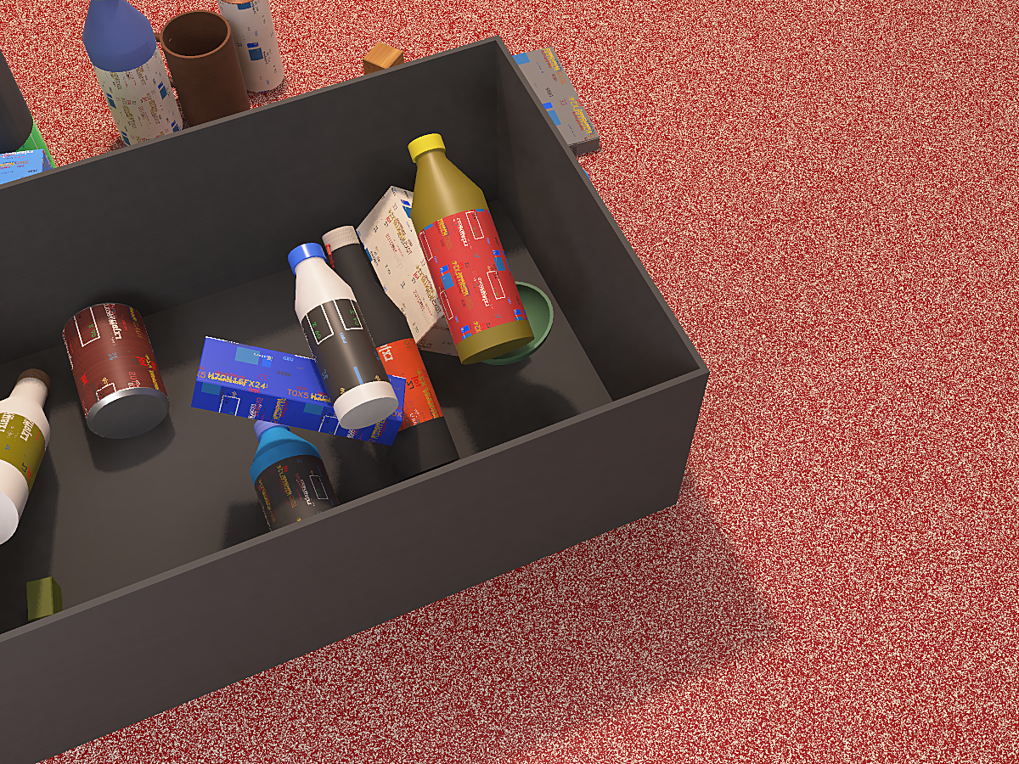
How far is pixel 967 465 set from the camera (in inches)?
42.77

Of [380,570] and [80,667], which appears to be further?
[380,570]

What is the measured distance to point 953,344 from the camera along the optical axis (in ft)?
3.801

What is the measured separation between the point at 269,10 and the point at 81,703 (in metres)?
0.752

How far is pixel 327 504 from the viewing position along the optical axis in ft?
3.288

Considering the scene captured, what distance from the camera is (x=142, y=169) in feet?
3.364

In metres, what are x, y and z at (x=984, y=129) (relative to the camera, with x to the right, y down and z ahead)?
(0.528, -0.281, 1.313)

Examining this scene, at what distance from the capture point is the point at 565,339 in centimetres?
116.0

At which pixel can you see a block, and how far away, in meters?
[42, 598], 0.988 meters

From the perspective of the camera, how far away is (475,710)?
96.7 centimetres

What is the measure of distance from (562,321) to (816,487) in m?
0.292

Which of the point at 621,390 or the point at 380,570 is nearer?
the point at 380,570

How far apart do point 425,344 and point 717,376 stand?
0.932 ft

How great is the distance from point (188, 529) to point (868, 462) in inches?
24.40

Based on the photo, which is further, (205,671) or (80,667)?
(205,671)

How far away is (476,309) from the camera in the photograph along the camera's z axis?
0.962 meters

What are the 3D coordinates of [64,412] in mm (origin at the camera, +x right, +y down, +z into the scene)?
(-420, 29, 1117)

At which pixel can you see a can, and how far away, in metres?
[115,371], 1.054 metres

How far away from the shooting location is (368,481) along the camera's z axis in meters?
1.076
